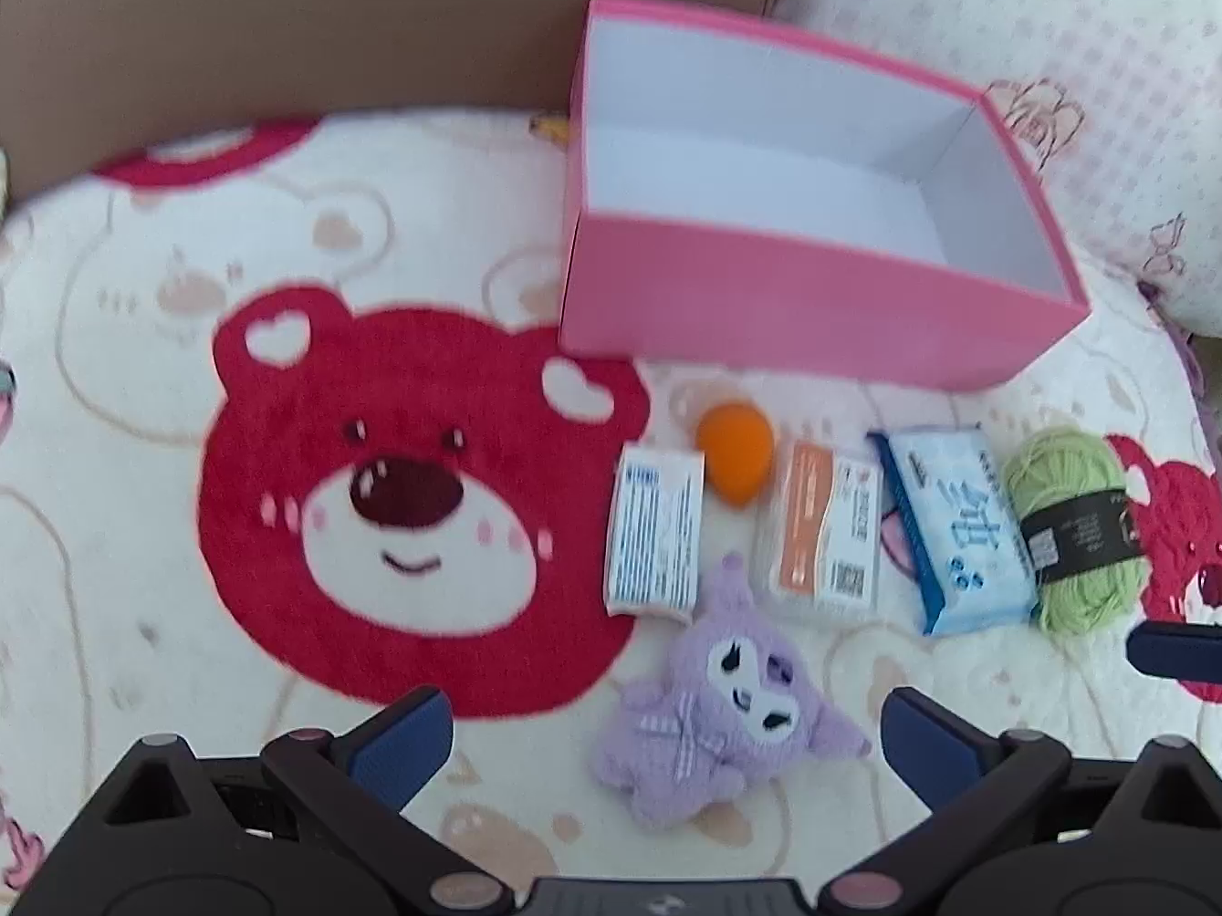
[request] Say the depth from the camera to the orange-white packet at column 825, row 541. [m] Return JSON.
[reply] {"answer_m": 0.319}
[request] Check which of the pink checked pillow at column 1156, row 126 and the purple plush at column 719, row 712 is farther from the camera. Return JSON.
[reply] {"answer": "pink checked pillow"}
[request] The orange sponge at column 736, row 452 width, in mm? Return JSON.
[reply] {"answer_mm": 37}
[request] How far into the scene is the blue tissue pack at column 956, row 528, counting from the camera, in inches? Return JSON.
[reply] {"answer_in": 13.7}
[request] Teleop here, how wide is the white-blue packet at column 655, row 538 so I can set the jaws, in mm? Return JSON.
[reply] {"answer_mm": 43}
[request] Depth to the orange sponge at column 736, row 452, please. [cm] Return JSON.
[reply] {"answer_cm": 33.2}
